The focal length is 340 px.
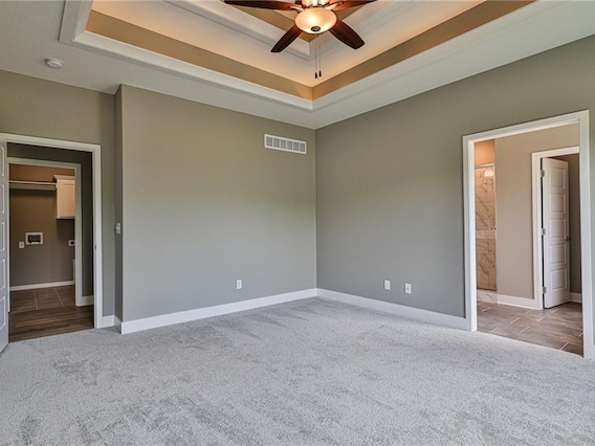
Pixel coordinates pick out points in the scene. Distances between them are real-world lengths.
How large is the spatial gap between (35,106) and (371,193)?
427 centimetres

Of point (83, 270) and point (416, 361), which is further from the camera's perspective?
point (83, 270)

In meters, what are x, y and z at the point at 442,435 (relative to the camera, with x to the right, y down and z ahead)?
(0.84, 1.23, 1.98)

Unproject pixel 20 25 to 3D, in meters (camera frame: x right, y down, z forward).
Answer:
(-2.27, -1.62, 2.72)

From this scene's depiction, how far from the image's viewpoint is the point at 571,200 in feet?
17.9

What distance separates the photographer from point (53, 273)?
21.9 feet

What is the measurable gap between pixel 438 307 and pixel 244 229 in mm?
2797

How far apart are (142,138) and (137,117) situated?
0.25 metres

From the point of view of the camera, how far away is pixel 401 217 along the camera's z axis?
4.58 metres

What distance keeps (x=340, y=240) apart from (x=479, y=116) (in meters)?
2.55

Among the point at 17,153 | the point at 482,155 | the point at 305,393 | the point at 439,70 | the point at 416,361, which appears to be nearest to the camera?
the point at 305,393

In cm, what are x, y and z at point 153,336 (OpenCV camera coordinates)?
(-161, 127, 373)

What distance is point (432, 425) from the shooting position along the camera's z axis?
2.08 meters

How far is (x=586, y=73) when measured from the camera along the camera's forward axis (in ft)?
10.1

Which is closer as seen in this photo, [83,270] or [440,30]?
[440,30]

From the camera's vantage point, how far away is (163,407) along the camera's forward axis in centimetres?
226

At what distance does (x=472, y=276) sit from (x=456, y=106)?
199 centimetres

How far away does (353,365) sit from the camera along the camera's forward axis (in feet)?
9.67

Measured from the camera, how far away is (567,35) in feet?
9.88

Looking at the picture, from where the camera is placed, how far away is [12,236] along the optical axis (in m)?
6.35

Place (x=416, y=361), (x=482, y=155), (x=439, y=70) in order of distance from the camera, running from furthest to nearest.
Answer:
(x=482, y=155), (x=439, y=70), (x=416, y=361)

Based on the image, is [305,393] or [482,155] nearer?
[305,393]

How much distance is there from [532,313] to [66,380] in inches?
215
